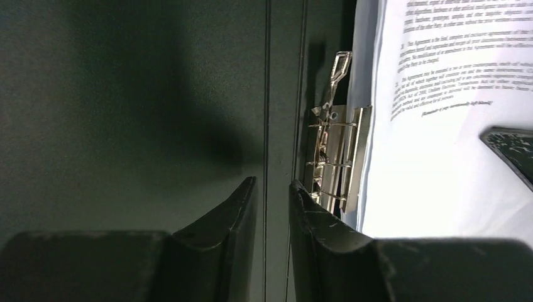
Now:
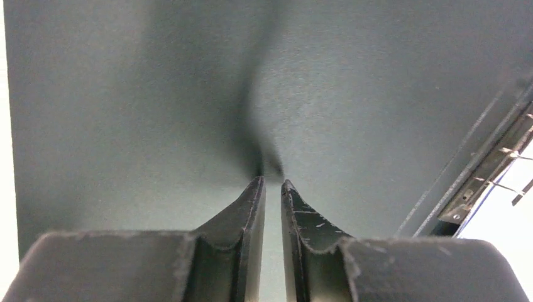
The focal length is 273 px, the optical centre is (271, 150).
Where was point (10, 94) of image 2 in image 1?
out of view
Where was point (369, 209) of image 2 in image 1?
hidden
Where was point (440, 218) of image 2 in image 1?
hidden
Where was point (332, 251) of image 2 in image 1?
on the gripper
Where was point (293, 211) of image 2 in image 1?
on the gripper
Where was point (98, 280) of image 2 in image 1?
on the gripper
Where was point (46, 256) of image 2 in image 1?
on the gripper
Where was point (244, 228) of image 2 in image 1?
on the gripper
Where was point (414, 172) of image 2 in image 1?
hidden
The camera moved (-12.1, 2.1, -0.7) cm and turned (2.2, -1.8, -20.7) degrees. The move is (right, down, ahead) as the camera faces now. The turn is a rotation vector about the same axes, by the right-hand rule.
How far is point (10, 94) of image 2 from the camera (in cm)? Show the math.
In image 1: out of view, so can't triangulate
Depth ≈ 10.1 cm
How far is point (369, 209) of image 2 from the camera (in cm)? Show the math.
In image 1: hidden, so can't triangulate
Depth ≈ 18.7 cm
